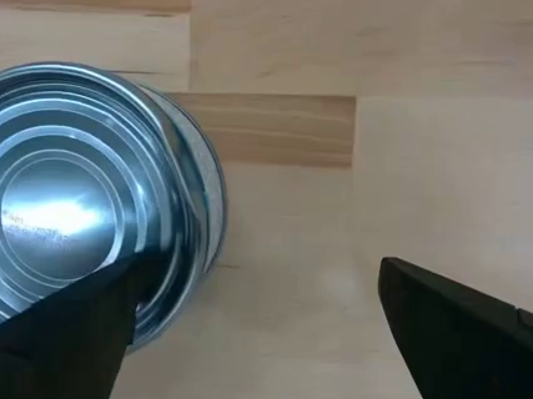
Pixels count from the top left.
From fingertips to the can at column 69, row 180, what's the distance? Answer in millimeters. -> About 56 mm from the can at column 69, row 180.
